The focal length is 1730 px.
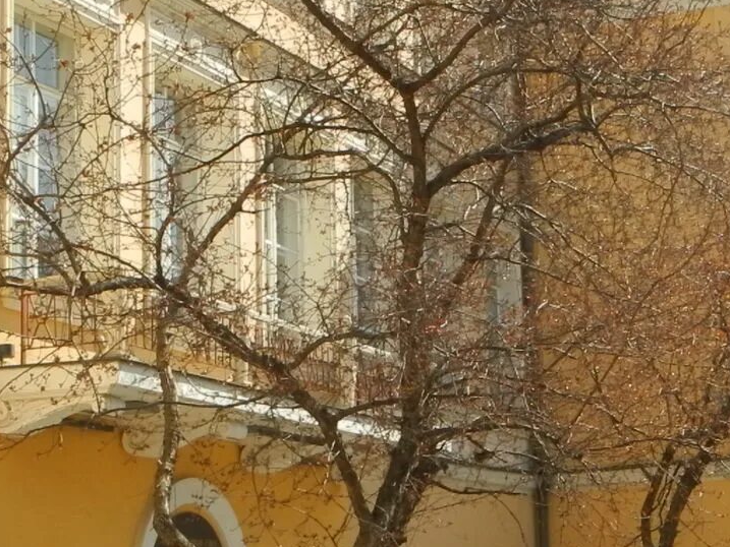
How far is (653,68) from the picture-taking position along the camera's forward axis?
11294 mm

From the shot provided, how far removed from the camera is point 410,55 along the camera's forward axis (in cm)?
1329

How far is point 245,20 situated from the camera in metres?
18.1

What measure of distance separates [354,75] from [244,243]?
6063mm

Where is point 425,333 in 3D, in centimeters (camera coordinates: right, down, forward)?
(38, 38, 1095)

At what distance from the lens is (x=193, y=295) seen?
1168 cm

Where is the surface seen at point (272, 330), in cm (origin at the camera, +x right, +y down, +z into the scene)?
(-72, 45, 1346)

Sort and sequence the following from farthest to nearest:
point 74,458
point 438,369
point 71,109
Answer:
point 74,458 → point 71,109 → point 438,369

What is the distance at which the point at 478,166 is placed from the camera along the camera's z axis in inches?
506

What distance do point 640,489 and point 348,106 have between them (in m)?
10.6

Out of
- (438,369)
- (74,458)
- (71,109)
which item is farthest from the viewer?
(74,458)

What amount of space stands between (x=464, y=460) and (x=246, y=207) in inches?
236

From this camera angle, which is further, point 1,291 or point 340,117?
point 1,291

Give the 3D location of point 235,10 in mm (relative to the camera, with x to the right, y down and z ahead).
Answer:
(-952, -1941, 12848)

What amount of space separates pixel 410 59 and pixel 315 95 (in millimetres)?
1894

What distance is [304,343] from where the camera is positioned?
12.7 meters

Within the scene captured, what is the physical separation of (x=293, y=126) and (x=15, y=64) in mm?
3501

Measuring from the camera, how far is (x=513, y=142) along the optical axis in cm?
1166

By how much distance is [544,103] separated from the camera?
1246cm

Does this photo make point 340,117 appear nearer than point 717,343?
Yes

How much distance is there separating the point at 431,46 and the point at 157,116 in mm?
5300

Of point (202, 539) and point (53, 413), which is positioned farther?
point (202, 539)

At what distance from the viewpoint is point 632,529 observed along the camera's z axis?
2408cm
